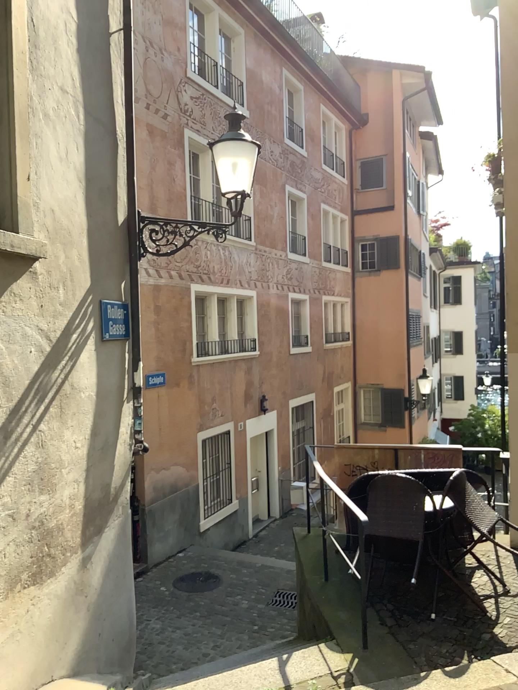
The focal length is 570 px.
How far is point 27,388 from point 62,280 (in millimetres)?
781

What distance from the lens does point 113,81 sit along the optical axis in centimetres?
466

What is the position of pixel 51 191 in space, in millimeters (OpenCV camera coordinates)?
(-1312, -954, 3613)

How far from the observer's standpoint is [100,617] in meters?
4.49

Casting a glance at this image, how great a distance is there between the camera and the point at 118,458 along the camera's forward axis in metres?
4.70

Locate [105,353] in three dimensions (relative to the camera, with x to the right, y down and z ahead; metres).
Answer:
(-1.19, 0.08, 4.41)

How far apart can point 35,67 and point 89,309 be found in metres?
1.58

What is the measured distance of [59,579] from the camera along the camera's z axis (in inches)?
146

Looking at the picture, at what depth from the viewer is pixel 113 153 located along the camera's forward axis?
15.1 feet

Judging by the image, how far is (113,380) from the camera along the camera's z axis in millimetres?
4562

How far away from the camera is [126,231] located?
188 inches

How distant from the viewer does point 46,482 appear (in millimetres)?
3551

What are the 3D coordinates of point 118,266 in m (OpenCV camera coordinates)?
(-1.15, -0.62, 4.66)

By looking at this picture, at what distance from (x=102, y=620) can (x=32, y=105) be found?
149 inches

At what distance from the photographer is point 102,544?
4445 mm
